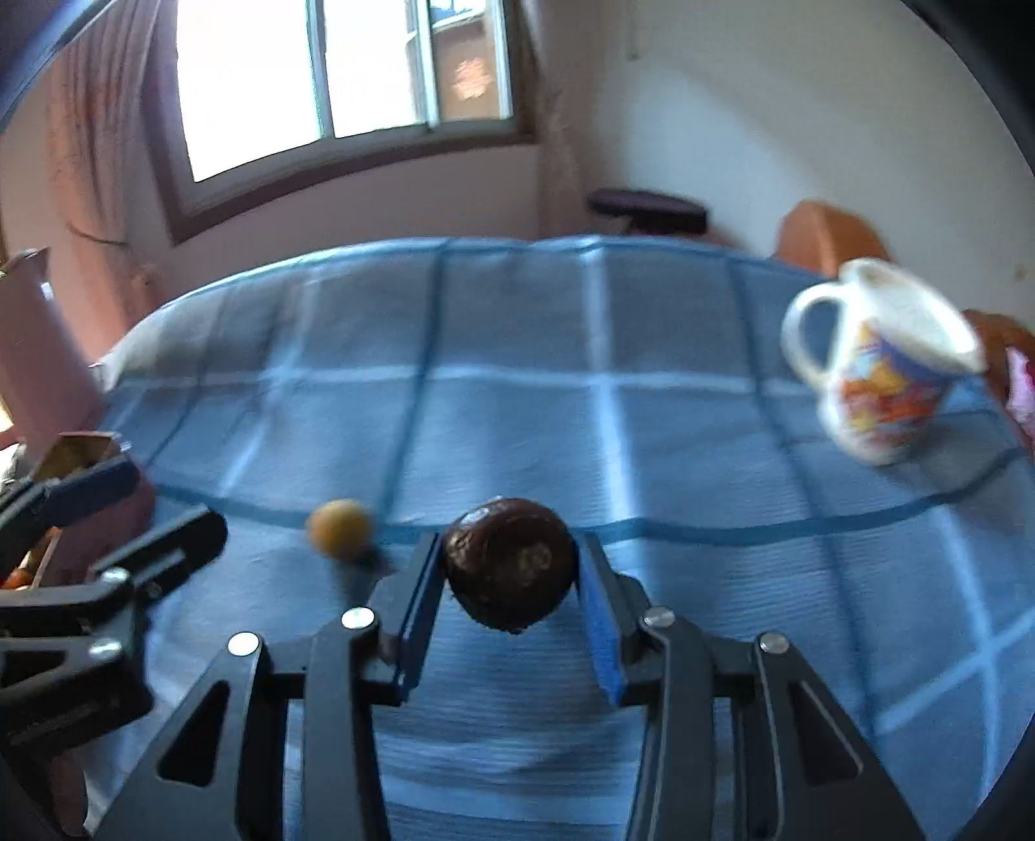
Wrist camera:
### In the camera view, does sliding the dark chestnut away from the small yellow fruit seen at (339,526) mean moving it right or left?
Right

### If the dark chestnut and the small yellow fruit seen at (339,526) were packed into a tray keeping their left-to-right order from the photo, which end would the small yellow fruit seen at (339,526) go in, right or left?
Left

